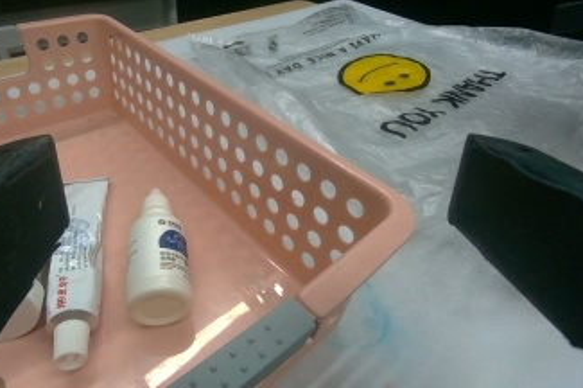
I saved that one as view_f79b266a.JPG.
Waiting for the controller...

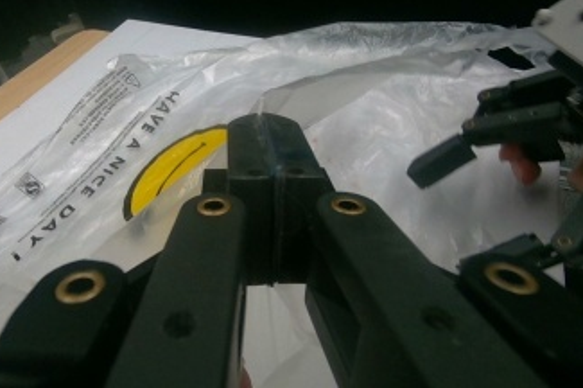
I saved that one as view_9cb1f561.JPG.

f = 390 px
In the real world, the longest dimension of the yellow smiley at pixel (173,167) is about 10.9 cm.
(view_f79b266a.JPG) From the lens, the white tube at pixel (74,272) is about 19.4 cm away.
